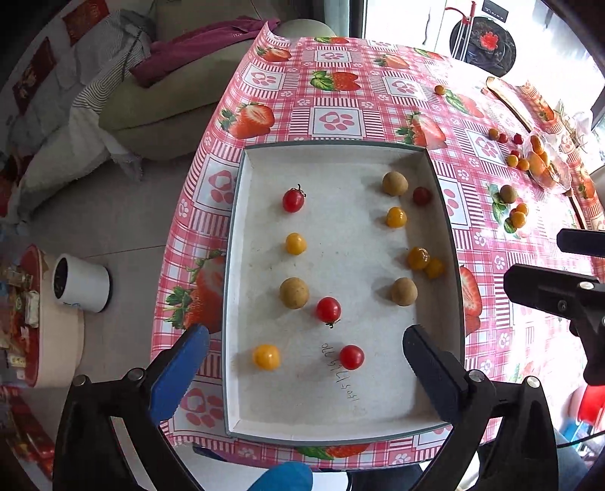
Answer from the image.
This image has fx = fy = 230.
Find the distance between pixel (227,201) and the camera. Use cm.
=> 24.9 centimetres, roughly.
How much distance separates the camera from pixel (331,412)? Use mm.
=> About 180 millimetres.
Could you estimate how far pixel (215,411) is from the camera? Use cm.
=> Estimated at 18.5 centimetres.
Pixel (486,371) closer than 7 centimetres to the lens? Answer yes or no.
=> No.
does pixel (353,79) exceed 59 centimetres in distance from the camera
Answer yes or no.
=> No.
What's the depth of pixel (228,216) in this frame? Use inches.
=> Pixel (228,216) sits about 9.7 inches away.
